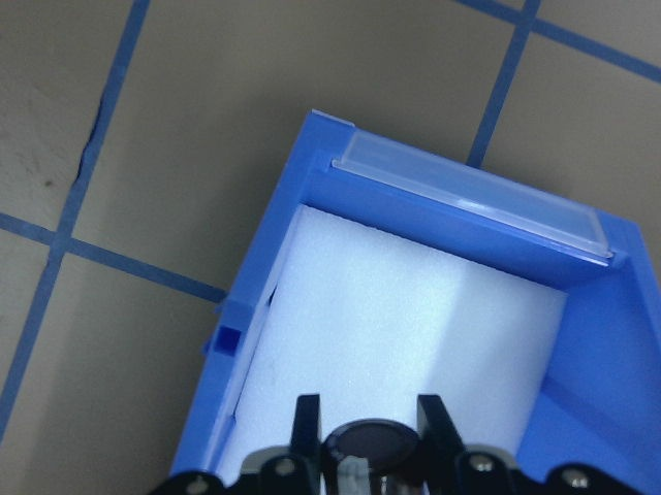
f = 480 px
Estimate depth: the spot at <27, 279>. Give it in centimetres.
31.0
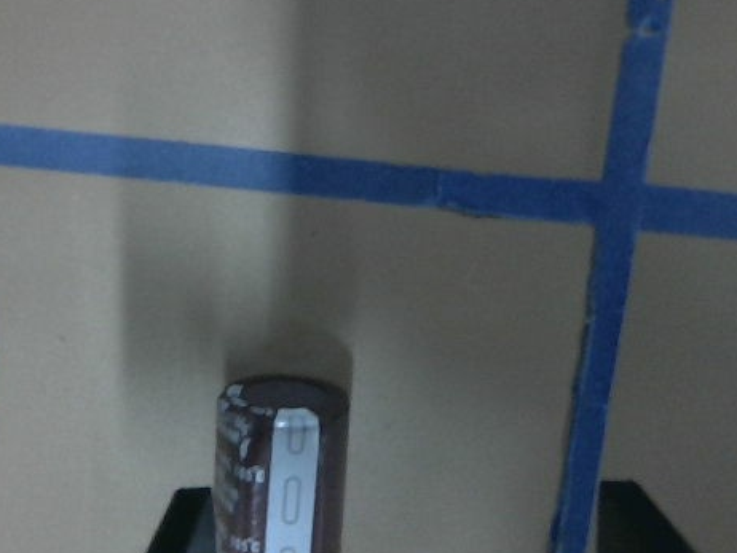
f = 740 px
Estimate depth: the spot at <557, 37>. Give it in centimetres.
16.5
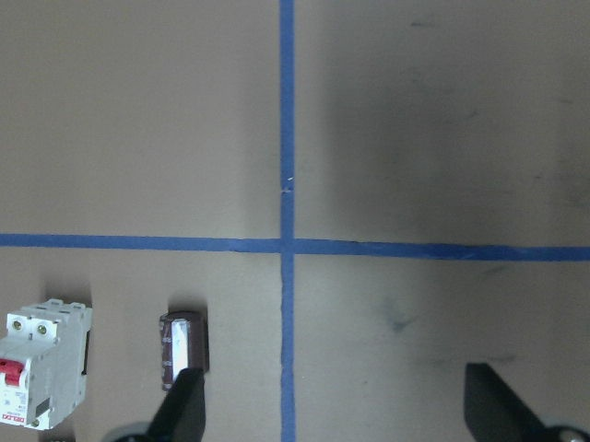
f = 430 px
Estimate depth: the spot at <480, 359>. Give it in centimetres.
29.3
